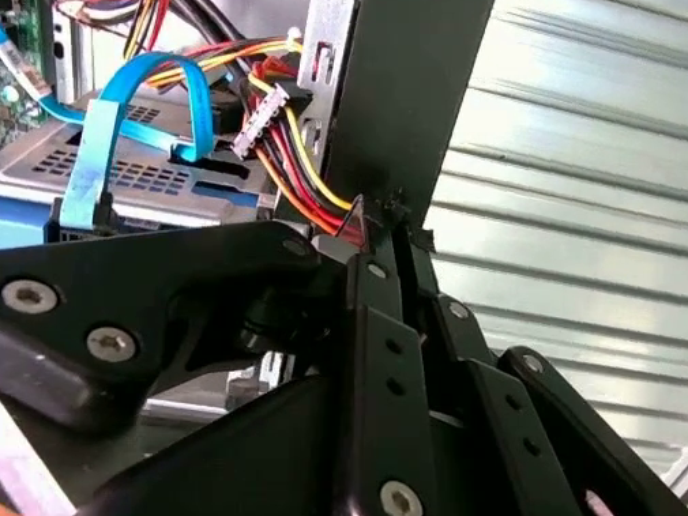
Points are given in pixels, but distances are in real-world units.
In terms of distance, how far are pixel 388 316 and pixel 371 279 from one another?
0.041 ft

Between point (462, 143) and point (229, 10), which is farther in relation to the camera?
point (462, 143)

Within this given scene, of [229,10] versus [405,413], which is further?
[229,10]

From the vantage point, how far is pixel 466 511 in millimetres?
76

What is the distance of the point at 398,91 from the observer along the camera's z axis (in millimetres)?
157

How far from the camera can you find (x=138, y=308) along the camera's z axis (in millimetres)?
79

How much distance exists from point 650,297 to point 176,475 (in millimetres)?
439

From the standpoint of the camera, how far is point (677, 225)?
38.3cm

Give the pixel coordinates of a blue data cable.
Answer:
[117, 86]

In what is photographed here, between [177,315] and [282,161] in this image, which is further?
[282,161]

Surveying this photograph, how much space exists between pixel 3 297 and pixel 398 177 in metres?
0.122

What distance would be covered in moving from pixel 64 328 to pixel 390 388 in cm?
4.7

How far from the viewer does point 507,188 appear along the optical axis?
36.7cm

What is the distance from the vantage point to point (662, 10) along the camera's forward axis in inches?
12.24

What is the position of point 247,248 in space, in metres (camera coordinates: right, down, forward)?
(-0.019, -0.002, 0.106)

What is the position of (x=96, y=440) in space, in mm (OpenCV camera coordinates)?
(-32, 24, 70)

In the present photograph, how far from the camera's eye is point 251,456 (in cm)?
6.8

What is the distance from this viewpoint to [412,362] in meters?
0.090
